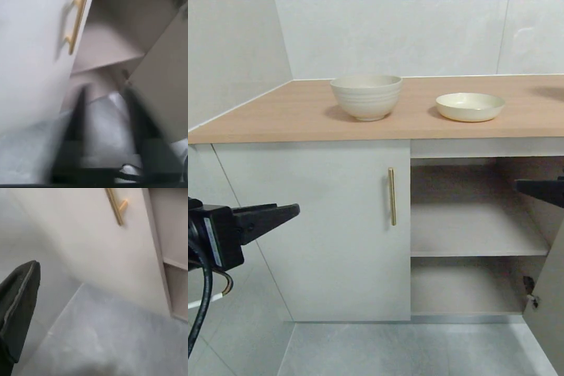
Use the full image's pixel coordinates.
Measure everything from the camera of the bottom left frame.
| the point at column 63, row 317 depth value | 42 in |
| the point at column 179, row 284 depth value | 32 in |
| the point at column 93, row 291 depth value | 42 in |
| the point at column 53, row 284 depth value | 39 in |
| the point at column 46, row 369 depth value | 39 in |
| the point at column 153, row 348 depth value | 35 in |
